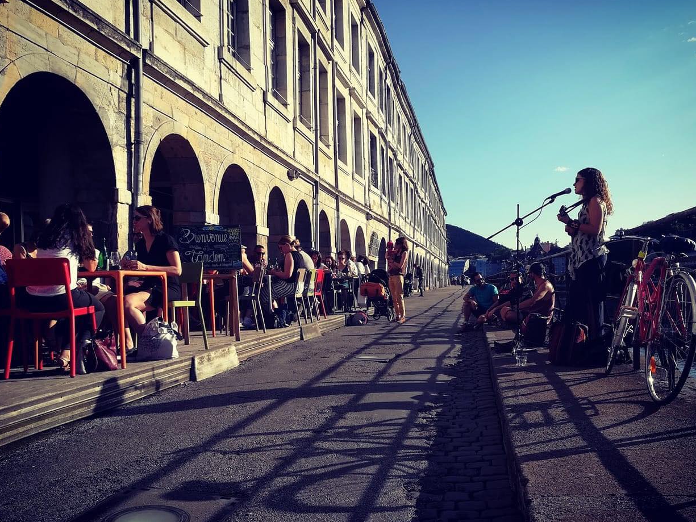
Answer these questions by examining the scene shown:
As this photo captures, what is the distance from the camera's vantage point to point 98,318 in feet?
18.2

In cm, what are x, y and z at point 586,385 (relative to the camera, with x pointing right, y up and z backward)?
(183, -95, -446)

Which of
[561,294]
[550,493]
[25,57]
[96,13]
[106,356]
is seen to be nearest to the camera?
[550,493]

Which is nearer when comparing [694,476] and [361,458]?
[694,476]

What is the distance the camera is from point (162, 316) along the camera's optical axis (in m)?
6.52

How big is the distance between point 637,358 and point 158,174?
10.0m

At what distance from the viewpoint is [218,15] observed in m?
12.0

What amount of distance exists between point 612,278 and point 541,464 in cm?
318

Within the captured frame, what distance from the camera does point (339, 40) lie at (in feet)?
75.8

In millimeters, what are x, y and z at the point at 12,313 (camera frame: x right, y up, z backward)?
(-2749, -430, -4926)

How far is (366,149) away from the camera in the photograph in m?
27.4

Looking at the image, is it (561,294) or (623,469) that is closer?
(623,469)

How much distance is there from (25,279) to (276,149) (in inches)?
411

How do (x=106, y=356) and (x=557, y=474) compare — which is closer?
(x=557, y=474)

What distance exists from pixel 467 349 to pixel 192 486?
616cm

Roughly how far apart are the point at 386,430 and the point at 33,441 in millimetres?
2294

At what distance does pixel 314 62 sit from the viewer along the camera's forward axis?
1874 cm

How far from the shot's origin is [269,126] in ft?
48.3

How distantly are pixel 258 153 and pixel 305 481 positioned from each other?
38.1 feet

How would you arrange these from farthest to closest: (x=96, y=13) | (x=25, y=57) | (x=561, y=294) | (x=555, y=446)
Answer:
(x=561, y=294)
(x=96, y=13)
(x=25, y=57)
(x=555, y=446)

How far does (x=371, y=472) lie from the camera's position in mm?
3141

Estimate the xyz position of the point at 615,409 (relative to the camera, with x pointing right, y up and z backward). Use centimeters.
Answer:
(167, -93, -363)

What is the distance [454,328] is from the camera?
11864 millimetres
